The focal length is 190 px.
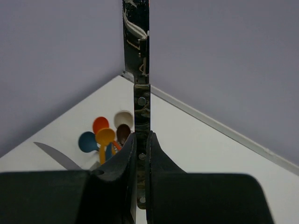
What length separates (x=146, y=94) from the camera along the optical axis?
132 millimetres

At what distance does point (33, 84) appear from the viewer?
0.50 metres

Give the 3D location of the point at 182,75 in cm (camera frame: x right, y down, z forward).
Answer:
(11.0, -12.7, 62.8)

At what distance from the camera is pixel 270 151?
579mm

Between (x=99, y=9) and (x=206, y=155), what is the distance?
0.55 m

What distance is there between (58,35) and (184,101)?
45.9cm

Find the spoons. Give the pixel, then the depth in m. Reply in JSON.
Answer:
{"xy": [105, 138], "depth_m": 0.381}

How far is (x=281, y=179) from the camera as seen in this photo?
1.683 feet

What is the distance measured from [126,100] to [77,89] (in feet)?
0.58

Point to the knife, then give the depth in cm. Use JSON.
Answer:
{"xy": [139, 70], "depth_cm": 12.9}

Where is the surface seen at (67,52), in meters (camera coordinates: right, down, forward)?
(-0.246, -0.182, 0.543)

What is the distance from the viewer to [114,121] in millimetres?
410

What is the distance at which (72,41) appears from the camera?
54.0 centimetres

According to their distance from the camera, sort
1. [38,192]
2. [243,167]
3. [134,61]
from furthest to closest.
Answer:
[243,167] > [134,61] > [38,192]

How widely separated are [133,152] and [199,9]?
479 mm

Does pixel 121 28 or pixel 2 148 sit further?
pixel 121 28

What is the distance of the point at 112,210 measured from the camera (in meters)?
0.05

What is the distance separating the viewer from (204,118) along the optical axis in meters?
0.65

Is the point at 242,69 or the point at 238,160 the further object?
the point at 238,160
